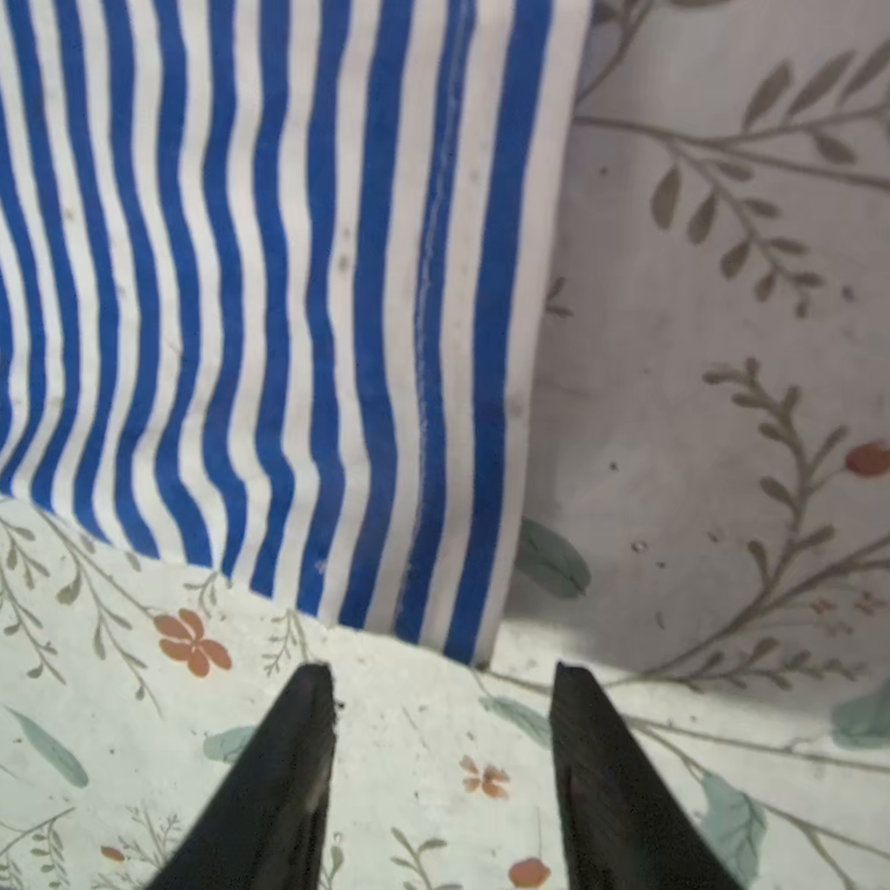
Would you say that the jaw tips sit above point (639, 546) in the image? no
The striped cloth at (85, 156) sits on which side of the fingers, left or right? left
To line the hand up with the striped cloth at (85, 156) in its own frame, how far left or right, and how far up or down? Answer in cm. 6 to the left, 7 up
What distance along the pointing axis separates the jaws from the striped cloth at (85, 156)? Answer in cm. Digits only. 4
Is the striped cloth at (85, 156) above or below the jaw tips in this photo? above
